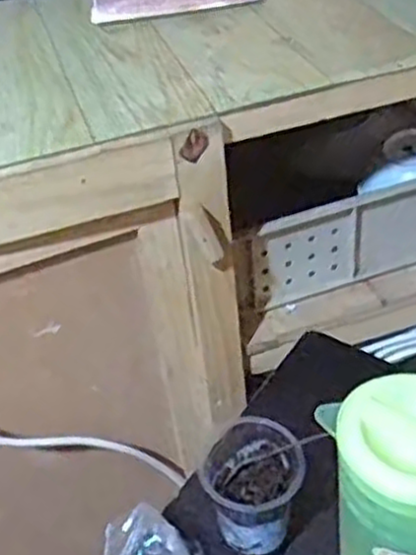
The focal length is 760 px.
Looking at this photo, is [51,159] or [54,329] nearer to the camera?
[51,159]

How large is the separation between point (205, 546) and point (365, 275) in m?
0.426

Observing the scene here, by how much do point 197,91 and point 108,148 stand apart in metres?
0.128

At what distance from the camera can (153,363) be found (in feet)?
3.112

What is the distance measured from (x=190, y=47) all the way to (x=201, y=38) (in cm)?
2.8

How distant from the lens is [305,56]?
82.4 cm

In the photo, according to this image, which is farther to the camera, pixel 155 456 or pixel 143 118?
pixel 155 456

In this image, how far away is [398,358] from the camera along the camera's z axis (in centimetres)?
104.1

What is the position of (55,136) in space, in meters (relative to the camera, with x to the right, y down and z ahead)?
(-0.150, -0.138, 0.734)

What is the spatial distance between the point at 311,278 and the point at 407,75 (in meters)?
0.302

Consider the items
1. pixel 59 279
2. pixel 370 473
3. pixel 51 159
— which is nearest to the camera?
pixel 370 473

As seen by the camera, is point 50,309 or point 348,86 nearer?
point 348,86

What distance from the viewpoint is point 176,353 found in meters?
0.950

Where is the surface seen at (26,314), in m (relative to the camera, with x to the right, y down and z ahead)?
(-0.205, 0.042, 0.853)

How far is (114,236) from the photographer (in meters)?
0.819

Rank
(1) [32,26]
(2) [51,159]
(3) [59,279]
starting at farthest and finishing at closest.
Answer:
(1) [32,26]
(3) [59,279]
(2) [51,159]

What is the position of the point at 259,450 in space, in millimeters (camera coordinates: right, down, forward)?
(45, 151, 692)

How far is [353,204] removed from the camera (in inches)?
36.44

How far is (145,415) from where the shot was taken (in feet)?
3.239

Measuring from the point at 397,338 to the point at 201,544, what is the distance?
0.452 metres

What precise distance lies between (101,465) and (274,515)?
0.395 m

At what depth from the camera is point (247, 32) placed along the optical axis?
87.9 centimetres

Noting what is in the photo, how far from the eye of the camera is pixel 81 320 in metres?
0.884
